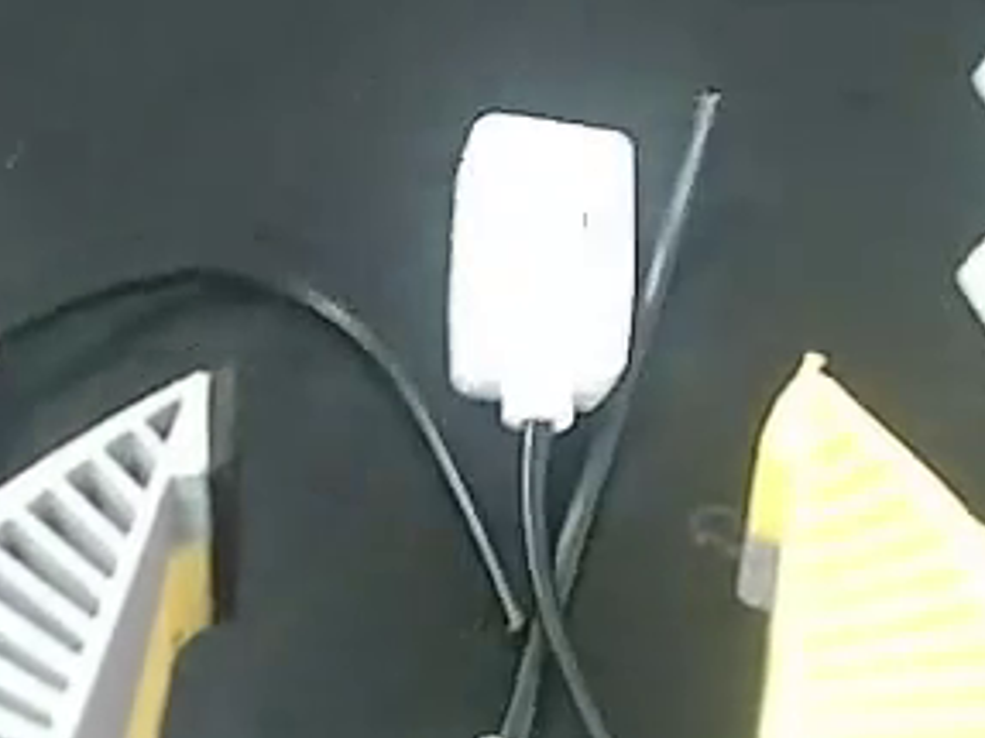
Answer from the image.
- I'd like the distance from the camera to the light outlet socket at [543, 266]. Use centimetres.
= 27.2
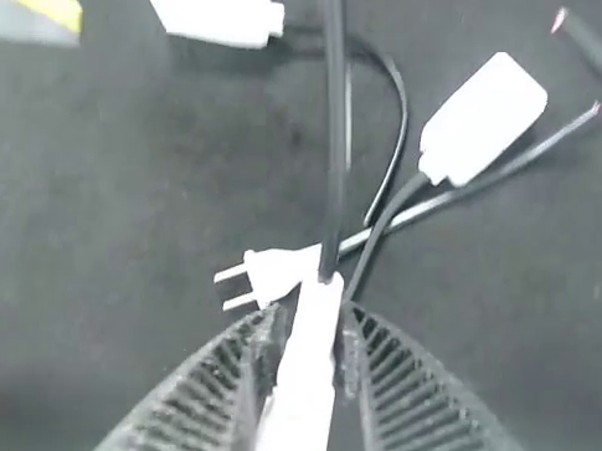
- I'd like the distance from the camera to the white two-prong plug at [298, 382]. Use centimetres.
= 11.9
